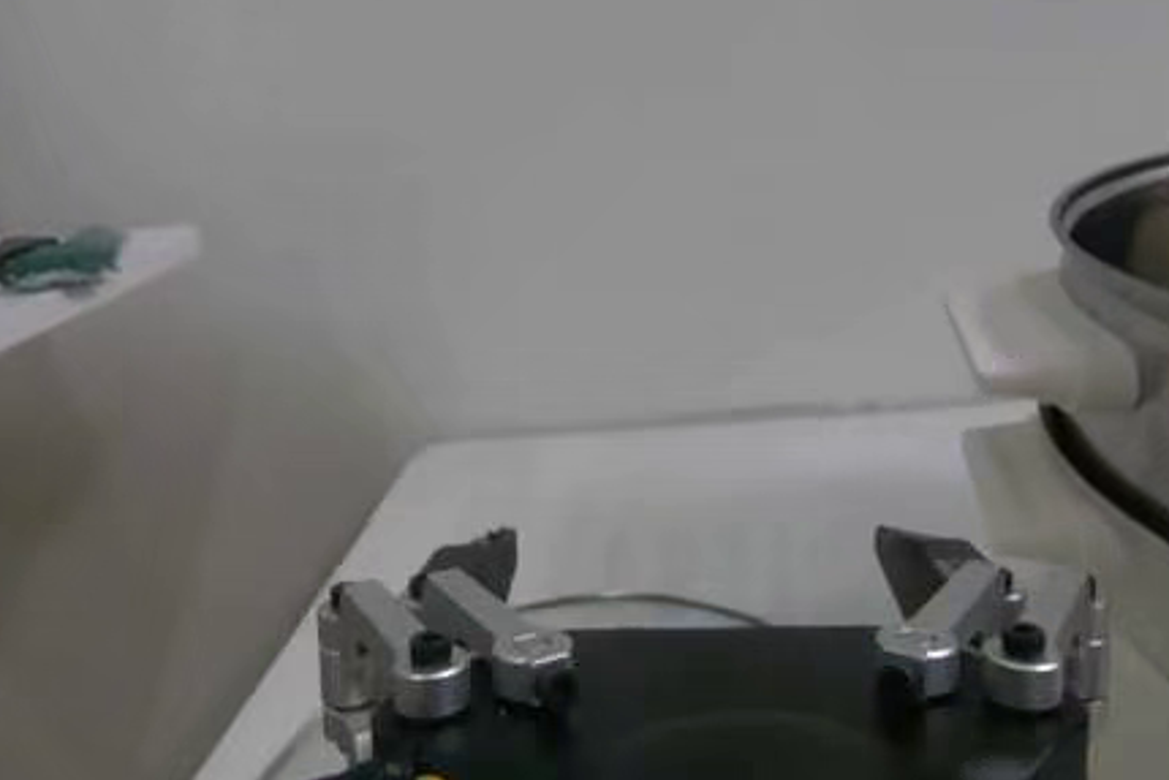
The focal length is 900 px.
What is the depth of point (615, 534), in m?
0.569
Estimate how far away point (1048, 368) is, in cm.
27.2
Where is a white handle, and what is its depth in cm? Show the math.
Position in the image: (1039, 349)
Opposite edges: (961, 341), (1121, 341)
Size in pixels = 1121 − 961 = 160 px
Physical size ≈ 4.8 cm
Depth = focal length × physical size ÷ size in pixels = 900 × 4.8 ÷ 160 = 27.0 cm
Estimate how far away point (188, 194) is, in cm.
66.9
